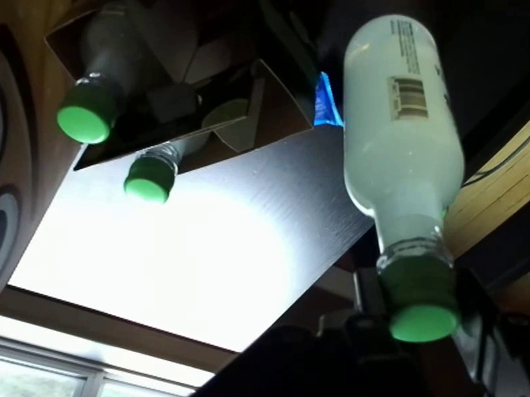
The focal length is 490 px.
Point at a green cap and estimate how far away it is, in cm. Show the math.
Location: (88, 109)
Opposite edges: (75, 140), (99, 86)
Span in the image = √((99 − 75)² + (140 − 86)²) = 59 px
Actual span ≈ 2.9 cm
Distance from the camera = focal length × actual span / span in the image = 490 × 2.9 / 59 = 24.1 cm
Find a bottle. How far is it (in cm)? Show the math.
Location: (403, 172)
Opposite edges: (345, 179), (462, 178)
Span in the image = √((462 − 345)² + (179 − 178)²) = 117 px
Actual span ≈ 4.7 cm
Distance from the camera = focal length × actual span / span in the image = 490 × 4.7 / 117 = 19.7 cm
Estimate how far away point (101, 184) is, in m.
0.490
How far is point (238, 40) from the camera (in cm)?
27.4
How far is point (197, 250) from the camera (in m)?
0.564
